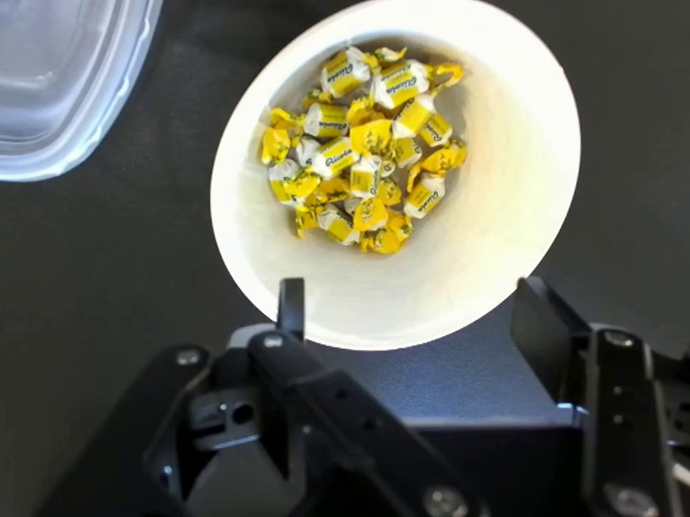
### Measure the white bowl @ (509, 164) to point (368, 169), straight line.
A string stretched from the white bowl @ (509, 164) to point (368, 169) would measure 7.0 cm.

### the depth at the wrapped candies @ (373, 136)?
The camera is separated from the wrapped candies @ (373, 136) by 25.5 cm.

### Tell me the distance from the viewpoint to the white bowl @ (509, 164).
The white bowl @ (509, 164) is at a depth of 26.6 cm.

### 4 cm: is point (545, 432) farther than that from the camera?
Yes.

